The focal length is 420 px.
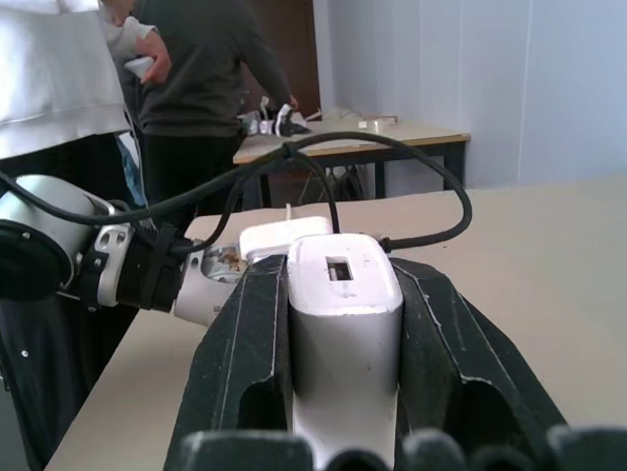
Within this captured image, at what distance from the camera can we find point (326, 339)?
78 millimetres

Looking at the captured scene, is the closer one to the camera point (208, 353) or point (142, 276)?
point (208, 353)

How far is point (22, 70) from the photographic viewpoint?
2.309 feet

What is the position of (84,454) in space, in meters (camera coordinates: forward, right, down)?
(0.273, -0.152, 0.146)

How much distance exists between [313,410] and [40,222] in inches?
9.38

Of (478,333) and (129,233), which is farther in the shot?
(129,233)

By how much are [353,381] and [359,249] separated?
0.028 m

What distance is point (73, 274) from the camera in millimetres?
268

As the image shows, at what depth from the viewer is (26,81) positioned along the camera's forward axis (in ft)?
2.333

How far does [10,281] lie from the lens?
0.252 meters

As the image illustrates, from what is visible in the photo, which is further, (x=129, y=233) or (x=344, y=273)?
(x=129, y=233)

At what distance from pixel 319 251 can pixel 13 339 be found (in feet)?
3.063

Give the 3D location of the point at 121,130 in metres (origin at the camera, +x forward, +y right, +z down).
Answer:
(0.865, -0.405, -0.223)

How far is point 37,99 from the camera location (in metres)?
0.729

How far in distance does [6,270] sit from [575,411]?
0.387 m

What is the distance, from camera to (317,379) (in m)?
0.082

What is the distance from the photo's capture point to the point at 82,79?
2.585 feet

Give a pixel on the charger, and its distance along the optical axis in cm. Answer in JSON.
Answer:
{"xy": [343, 324], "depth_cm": 7.6}
